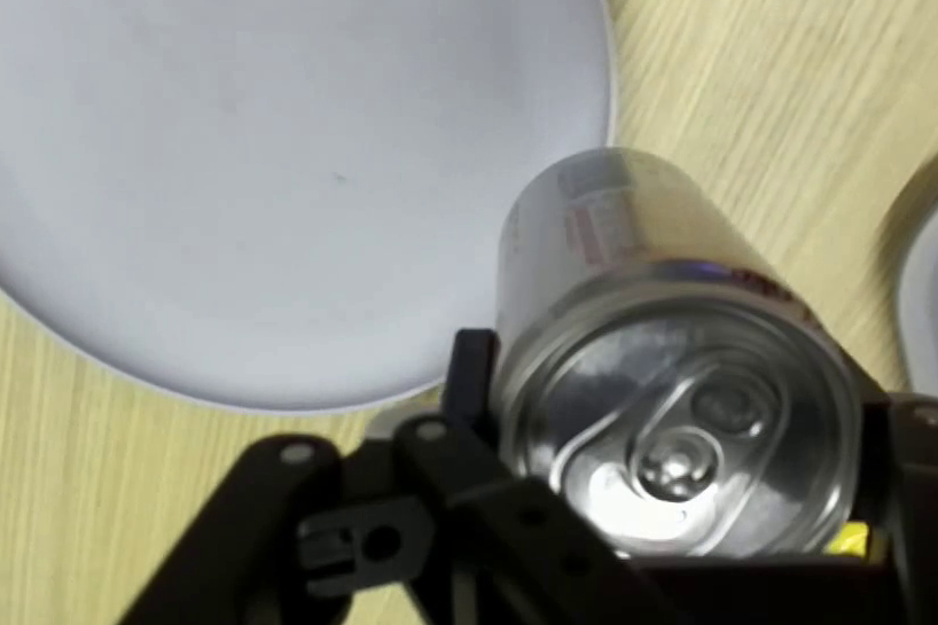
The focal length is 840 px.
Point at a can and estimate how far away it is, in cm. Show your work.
Position in the image: (675, 396)
Edge pixels: (503, 350), (840, 354)
Span in pixels = √((840 - 503)² + (354 - 350)²) = 337 px
True span ≈ 5.3 cm
Depth = focal length × true span / span in pixels = 840 × 5.3 / 337 = 13.2 cm
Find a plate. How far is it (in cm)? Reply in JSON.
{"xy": [237, 80], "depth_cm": 30.4}
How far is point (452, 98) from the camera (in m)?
0.301
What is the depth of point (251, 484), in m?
0.108
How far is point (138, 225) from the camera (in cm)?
33.4
